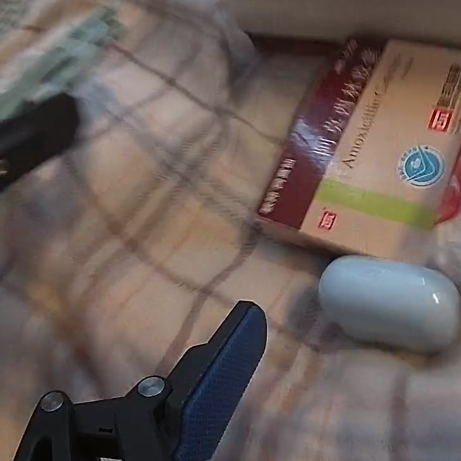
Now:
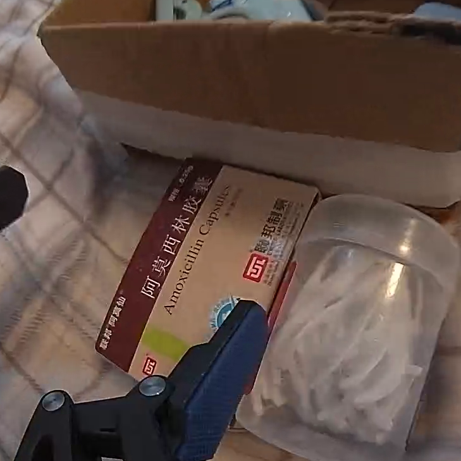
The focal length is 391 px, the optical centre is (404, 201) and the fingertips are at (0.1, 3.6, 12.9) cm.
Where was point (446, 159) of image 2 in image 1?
out of view
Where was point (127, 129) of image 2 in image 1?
[275, 13]
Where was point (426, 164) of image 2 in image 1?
out of view
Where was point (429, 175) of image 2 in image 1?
out of view
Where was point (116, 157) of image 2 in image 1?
[244, 52]
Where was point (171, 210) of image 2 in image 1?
[338, 78]
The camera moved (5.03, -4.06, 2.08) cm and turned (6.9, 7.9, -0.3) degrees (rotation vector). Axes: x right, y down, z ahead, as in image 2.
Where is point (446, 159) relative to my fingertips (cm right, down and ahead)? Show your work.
Match in image 1: out of view, so can't triangulate
Depth ≈ 13.4 cm
Right of the camera = (x − centre x) × depth ÷ focal length = (446 − 404) × 13.4 ÷ 391 = 1.4 cm
Down from the camera = (y − centre y) × depth ÷ focal length = (159 − 201) × 13.4 ÷ 391 = -1.4 cm
Offset = (right, down, depth) − fingertips = (1.4, -1.4, 13.4) − (0.1, 3.6, 12.9) = (1.3, -5.0, 0.5) cm
Would closing now pinch that exact spot? no
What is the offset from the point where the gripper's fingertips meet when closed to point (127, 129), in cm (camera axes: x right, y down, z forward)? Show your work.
Match in image 1: (275, 13)
Lens distortion: too large to triangulate
Depth ≈ 16.3 cm
Right of the camera ≈ -14.4 cm
Down from the camera ≈ -3.7 cm
Offset = (right, down, depth) − fingertips = (-14.4, -3.7, 16.3) − (0.1, 3.6, 12.9) = (-14.5, -7.3, 3.4) cm
Would closing now pinch that exact spot? no
